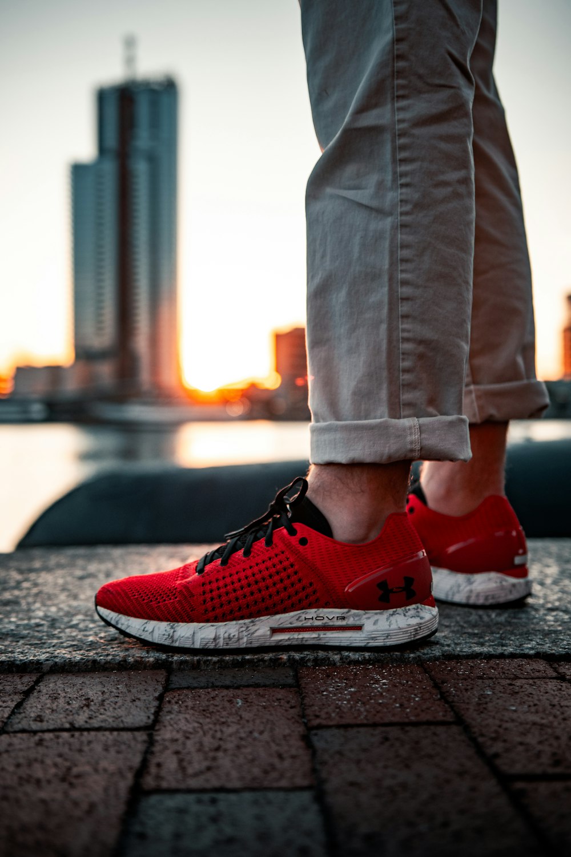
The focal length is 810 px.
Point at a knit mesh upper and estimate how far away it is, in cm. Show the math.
Location: (261, 577)
Opposite edges: (99, 606), (420, 544)
Span in the image = √((420 - 99)² + (606 - 544)²) = 327 px
True span ≈ 29.1 cm
Distance = focal length · true span / span in the image = 810 · 29.1 / 327 = 72.1 cm
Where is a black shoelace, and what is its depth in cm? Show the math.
Location: (260, 527)
Opposite edges: (197, 573), (307, 487)
Span in the image = √((307 - 197)² + (573 - 487)²) = 140 px
True span ≈ 13.0 cm
Distance = focal length · true span / span in the image = 810 · 13.0 / 140 = 75.2 cm
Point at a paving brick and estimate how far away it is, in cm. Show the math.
Location: (229, 740)
Opposite edges: (153, 744), (304, 735)
Span in the image = √((304 - 153)² + (744 - 735)²) = 151 px
True span ≈ 10.4 cm
Distance = focal length · true span / span in the image = 810 · 10.4 / 151 = 55.8 cm
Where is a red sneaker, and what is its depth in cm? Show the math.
Location: (282, 588)
Opposite edges: (95, 603), (429, 575)
Span in the image = √((429 - 95)² + (603 - 575)²) = 335 px
True span ≈ 29.6 cm
Distance = focal length · true span / span in the image = 810 · 29.6 / 335 = 71.6 cm
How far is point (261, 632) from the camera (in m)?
0.705
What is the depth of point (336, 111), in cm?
73.4
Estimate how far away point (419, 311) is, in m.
0.696
